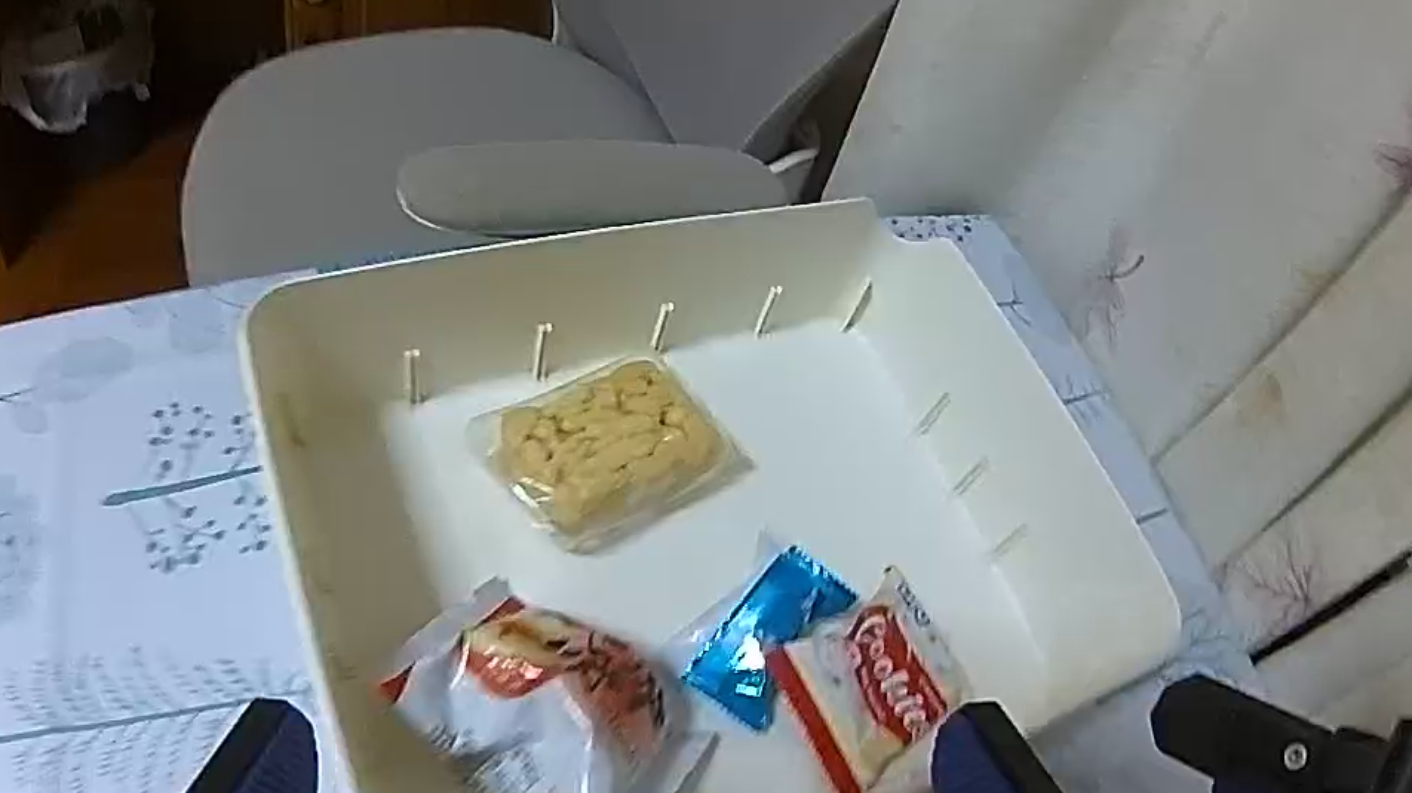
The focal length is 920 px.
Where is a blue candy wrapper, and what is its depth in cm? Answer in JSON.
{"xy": [755, 638], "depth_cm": 34.7}
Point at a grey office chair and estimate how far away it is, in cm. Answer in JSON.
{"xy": [620, 61], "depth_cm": 82.7}
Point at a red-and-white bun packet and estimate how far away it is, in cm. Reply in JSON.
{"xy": [540, 707], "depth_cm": 28.0}
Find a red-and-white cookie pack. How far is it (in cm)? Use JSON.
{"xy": [881, 689], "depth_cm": 34.7}
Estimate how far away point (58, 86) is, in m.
1.096
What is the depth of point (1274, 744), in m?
0.134
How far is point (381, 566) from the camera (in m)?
0.355
